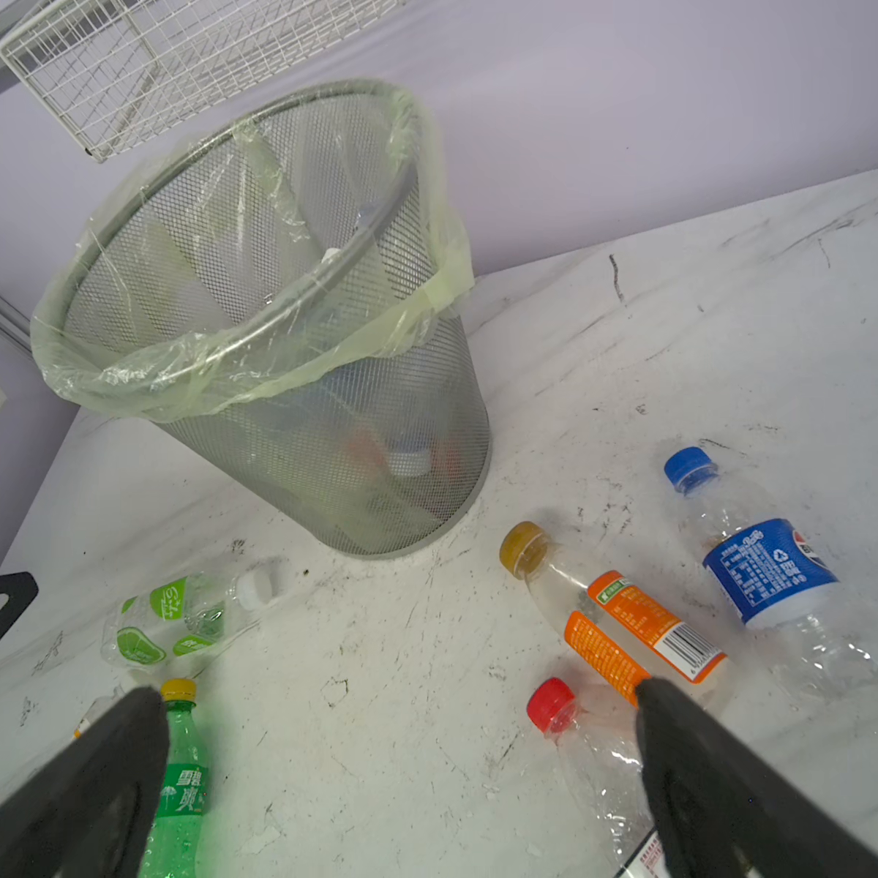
[request] Setting something down next to the red-cap bottle at (575,723) but not between the blue-cap bottle at (765,579) and the red-cap bottle at (575,723), which side of the red-cap bottle at (575,723) should it go, right or left?
[reply] left
[request] A gripper heading camera-right to come level with the red-cap bottle at (575,723) halts here. Which error is this, stopped short or overshot?
[reply] stopped short
[request] Between the orange-label bottle at (620,615) and the blue-cap bottle at (765,579), which has the larger pixel column number, counting from the image's left edge: the blue-cap bottle at (765,579) or the orange-label bottle at (620,615)?
[reply] the blue-cap bottle
